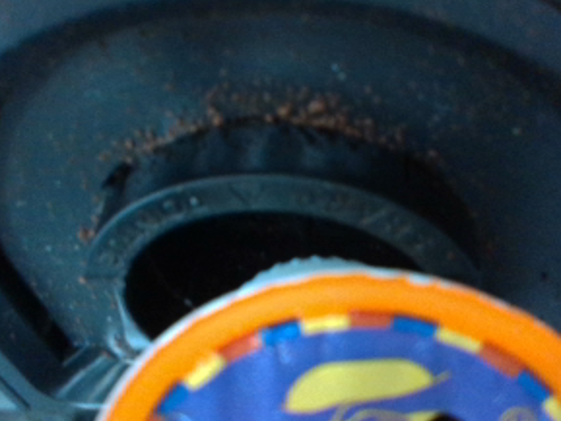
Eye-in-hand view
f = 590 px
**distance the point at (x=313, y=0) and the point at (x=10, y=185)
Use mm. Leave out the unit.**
56

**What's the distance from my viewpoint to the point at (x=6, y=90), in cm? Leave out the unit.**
6.8

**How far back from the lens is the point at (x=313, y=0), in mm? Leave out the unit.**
53

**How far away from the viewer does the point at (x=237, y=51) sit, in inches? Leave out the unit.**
2.6

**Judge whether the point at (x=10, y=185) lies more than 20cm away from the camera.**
Nope

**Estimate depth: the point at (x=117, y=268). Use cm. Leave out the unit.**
8.5

